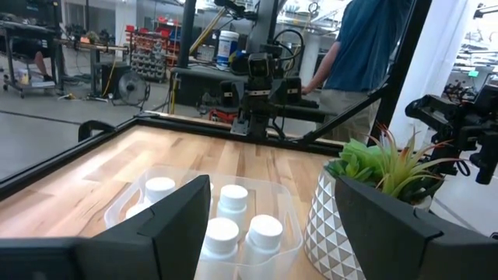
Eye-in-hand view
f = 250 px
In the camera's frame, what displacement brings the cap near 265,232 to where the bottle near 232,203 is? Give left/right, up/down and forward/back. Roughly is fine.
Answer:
4 cm left, 2 cm up, 6 cm forward
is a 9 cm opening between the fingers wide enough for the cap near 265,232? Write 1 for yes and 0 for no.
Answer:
1
